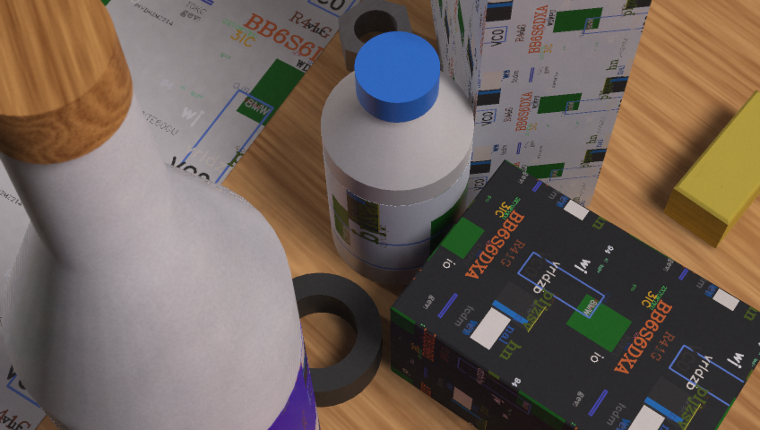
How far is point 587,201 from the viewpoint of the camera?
535 millimetres

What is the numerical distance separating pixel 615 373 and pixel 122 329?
212 mm

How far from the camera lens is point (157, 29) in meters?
0.59

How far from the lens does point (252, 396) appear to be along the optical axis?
0.31m

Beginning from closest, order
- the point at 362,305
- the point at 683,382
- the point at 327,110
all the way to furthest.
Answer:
the point at 683,382 < the point at 327,110 < the point at 362,305

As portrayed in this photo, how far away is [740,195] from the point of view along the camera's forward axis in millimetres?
514

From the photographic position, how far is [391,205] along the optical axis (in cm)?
45.9

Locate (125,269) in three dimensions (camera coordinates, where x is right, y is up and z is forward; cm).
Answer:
(-5.6, -1.2, 26.9)

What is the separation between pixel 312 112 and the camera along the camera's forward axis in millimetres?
565

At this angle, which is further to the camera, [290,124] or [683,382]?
[290,124]

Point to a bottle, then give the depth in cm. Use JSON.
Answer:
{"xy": [395, 158], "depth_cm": 44.2}

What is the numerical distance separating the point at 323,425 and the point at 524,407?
3.77 inches

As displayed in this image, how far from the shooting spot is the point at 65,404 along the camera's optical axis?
0.30 m

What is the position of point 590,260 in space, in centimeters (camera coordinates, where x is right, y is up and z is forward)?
(7.8, -1.7, 45.4)

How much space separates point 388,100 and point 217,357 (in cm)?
15.1

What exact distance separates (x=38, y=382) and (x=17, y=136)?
4.05 inches

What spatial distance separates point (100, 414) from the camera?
0.30 metres

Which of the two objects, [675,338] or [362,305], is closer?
[675,338]
